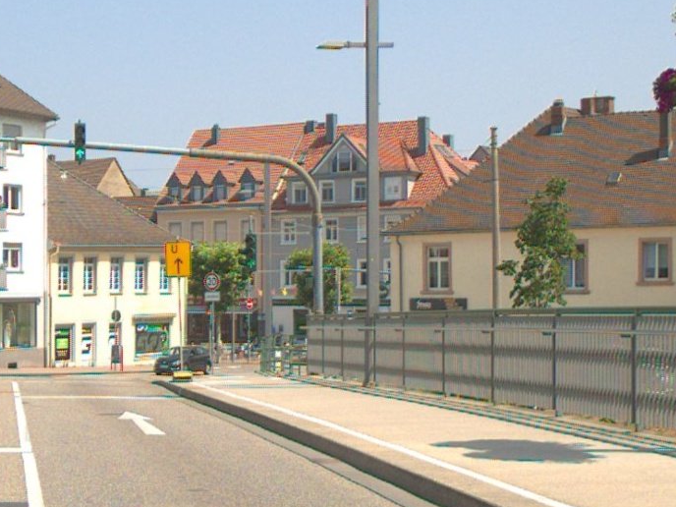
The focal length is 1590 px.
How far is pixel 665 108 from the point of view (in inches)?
620

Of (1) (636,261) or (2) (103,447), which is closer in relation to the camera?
(2) (103,447)

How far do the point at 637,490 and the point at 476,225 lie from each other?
202 feet

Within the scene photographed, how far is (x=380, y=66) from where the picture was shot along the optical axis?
29.8 metres

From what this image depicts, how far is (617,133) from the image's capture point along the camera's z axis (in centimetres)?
7499

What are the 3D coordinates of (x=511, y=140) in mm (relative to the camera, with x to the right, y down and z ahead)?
(8128, -5077, 77276)

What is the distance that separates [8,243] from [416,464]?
2617 inches

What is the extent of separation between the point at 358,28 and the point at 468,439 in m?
14.0

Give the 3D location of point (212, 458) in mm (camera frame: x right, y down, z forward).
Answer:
(-1276, 1997, 16199)

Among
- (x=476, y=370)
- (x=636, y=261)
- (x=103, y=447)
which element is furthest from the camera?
(x=636, y=261)

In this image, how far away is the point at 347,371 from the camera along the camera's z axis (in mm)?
31697

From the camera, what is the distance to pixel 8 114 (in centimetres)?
7842

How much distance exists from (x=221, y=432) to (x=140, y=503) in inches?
300

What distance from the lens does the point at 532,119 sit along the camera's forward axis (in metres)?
78.0

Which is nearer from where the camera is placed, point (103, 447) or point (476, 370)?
point (103, 447)

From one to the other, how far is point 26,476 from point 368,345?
16092 millimetres

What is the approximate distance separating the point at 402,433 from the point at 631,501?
240 inches

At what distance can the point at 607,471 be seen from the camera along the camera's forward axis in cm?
1361

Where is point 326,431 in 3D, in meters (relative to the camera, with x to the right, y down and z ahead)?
(-0.13, 1.93, 18.09)

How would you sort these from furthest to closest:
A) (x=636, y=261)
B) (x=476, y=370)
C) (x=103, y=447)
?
(x=636, y=261) → (x=476, y=370) → (x=103, y=447)

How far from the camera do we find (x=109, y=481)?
13.8 meters

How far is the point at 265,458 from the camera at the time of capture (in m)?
16.3
